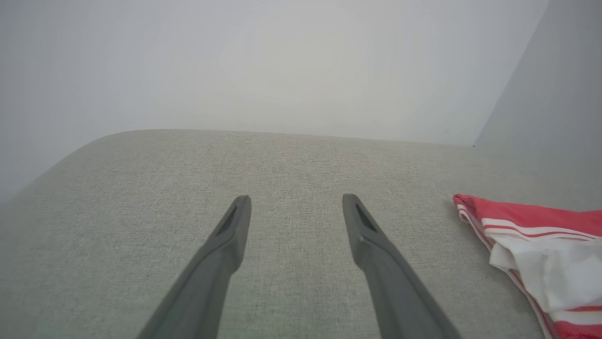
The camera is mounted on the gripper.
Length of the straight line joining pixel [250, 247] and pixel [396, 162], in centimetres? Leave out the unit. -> 23.4
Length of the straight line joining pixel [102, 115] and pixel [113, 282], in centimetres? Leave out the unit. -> 56.7
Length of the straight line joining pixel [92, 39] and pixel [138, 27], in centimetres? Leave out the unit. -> 11.1
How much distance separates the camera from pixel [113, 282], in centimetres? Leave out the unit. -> 16.6
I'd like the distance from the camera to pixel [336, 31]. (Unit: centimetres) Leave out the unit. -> 48.3
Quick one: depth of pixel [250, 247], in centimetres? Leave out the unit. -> 19.6
